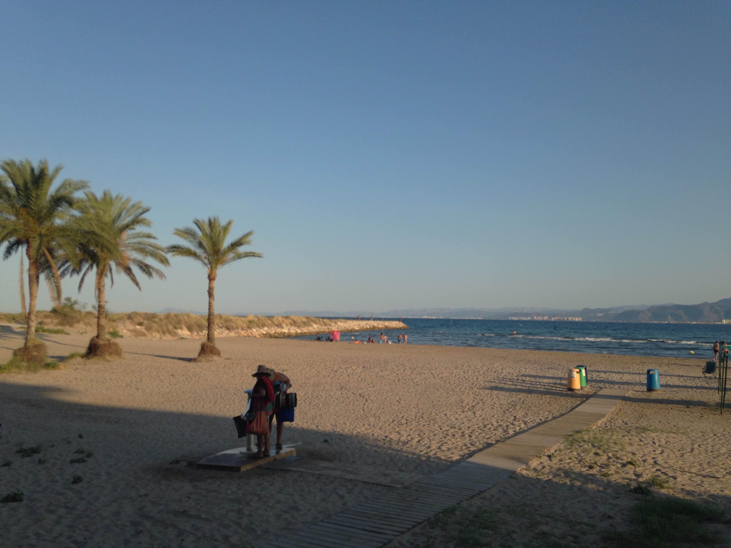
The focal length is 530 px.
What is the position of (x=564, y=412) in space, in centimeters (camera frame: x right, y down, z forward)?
(486, 338, 1293)

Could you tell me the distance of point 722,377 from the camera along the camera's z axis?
18.4m

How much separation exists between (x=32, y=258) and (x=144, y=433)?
34.4 ft

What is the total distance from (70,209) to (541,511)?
1791cm

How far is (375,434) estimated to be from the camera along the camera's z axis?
10.2 metres

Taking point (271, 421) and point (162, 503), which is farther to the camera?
point (271, 421)

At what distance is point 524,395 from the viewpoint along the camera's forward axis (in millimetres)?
15805

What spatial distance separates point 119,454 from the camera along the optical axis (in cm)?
808

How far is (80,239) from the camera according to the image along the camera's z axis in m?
18.1

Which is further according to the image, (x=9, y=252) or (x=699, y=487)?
(x=9, y=252)

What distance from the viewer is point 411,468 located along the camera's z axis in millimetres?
7648

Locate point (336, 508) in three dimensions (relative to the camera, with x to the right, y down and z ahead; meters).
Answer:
(-0.32, 2.57, 5.77)

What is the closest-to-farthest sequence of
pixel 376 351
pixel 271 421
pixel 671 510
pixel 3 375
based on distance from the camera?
1. pixel 671 510
2. pixel 271 421
3. pixel 3 375
4. pixel 376 351

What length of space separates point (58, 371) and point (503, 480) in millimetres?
16430

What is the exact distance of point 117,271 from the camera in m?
22.7

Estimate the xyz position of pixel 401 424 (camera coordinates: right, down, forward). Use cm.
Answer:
(78, 322, 1129)

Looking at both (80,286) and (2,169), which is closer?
(2,169)

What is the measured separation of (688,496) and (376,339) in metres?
52.6

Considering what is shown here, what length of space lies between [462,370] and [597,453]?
14.5 m

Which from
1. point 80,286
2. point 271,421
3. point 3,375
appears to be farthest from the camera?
point 80,286

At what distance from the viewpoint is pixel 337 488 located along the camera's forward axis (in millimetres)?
6516

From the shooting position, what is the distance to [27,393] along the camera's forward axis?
44.7ft

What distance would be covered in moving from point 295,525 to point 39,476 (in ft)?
12.1
